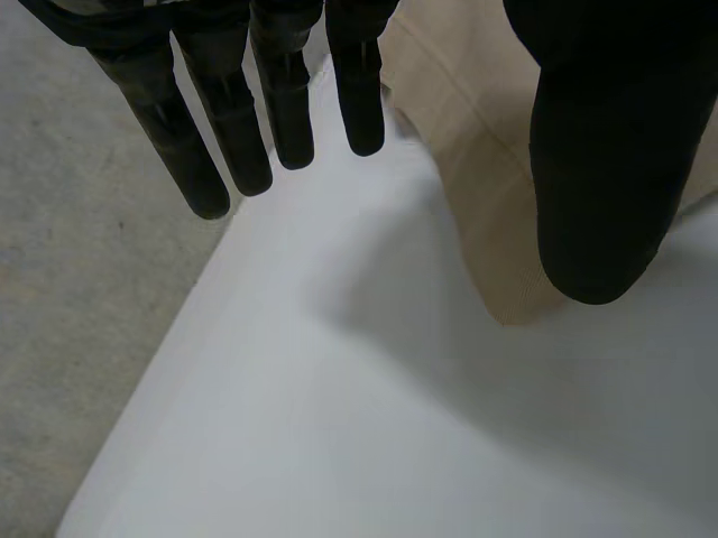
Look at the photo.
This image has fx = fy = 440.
From the lens, the spot at (110,230) is about 47 cm away.
The spot at (74,145) sits 45 cm from the camera.
Along the camera's viewing axis, the spot at (74,436) is 48 cm out.
The camera sees the spot at (15,414) at a depth of 45 cm.
